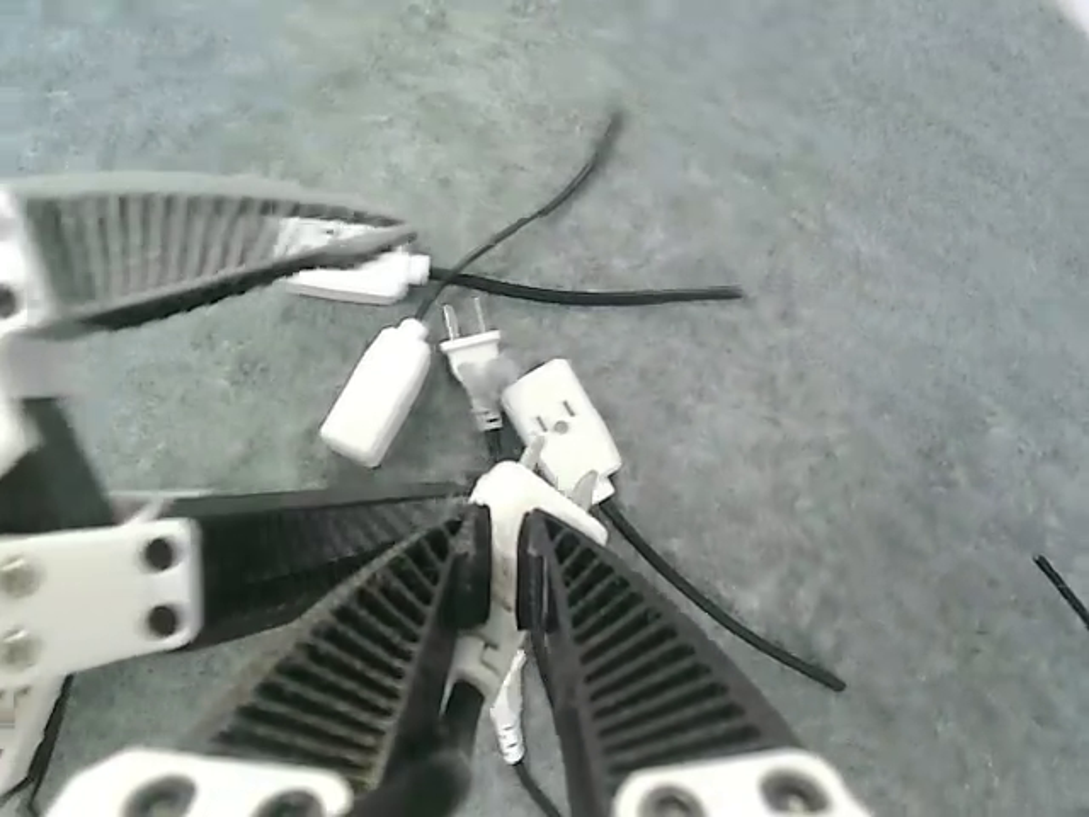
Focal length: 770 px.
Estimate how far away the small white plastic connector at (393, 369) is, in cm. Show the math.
Actual size ≈ 5.7 cm
Endpoints: (345, 454), (421, 321)
Size in pixels = √((421 − 345)² + (454 − 321)²) = 153 px
Distance = focal length × actual size / size in pixels = 770 × 5.7 / 153 = 28.7 cm
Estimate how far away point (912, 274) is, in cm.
34.3
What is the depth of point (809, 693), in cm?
31.2
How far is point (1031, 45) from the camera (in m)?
0.366
